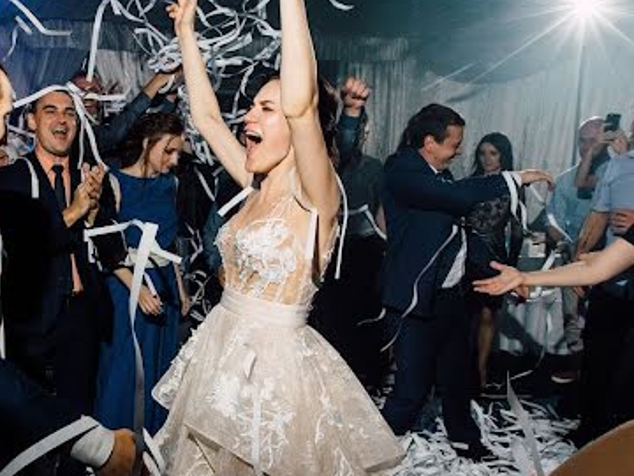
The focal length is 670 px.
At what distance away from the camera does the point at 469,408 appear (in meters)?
4.76

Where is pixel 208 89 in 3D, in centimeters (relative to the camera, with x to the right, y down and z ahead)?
(-46, -61, 275)

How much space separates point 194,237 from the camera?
525cm

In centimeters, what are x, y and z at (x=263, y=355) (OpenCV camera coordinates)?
(-19, 40, 228)

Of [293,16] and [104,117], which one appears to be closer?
[293,16]

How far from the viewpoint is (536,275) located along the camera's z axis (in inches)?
141

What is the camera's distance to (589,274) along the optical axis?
3.63 metres

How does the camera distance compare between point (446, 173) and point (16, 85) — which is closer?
point (446, 173)

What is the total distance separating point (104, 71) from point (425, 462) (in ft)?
24.0

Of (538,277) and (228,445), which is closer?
(228,445)

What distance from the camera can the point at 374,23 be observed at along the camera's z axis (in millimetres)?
10164

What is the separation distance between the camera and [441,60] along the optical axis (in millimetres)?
11213

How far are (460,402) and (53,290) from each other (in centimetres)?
291

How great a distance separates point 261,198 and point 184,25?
28.0 inches

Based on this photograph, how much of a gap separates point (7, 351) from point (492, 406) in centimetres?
403

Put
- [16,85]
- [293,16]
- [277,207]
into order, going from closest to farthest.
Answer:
[293,16]
[277,207]
[16,85]

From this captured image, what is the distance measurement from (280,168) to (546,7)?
777 cm

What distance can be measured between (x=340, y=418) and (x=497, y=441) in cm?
306

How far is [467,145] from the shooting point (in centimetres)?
1149

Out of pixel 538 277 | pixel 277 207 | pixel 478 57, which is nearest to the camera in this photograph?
pixel 277 207

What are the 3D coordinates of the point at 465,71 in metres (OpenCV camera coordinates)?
(2.08, -2.48, 11.06)

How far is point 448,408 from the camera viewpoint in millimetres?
4722

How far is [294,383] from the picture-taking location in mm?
2222
